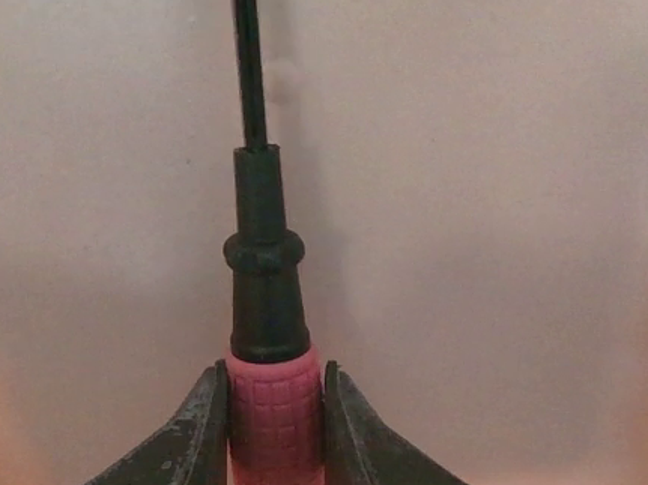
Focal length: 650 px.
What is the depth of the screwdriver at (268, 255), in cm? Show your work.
Actual span ~ 1.5 cm
Edges: (225, 257), (302, 254)
Apparent span = sqrt((302 - 225)**2 + (257 - 254)**2) = 77 px
Depth = focal length * actual span / apparent span = 650 * 1.5 / 77 = 12.7 cm
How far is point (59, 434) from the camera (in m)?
0.17
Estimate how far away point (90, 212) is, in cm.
14.1
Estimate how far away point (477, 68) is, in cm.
12.9
